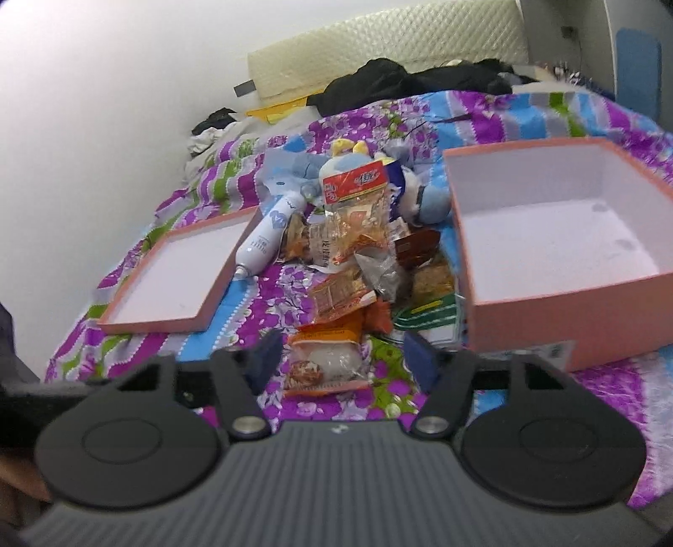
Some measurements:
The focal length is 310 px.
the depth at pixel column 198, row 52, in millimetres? 1772 millimetres
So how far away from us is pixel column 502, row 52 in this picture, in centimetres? 142.6 centimetres
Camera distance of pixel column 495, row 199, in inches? 19.0 inches
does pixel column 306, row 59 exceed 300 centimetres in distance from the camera nope
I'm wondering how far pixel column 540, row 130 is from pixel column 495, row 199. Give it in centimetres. 32.2 centimetres
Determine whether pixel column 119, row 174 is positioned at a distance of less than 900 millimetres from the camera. nope
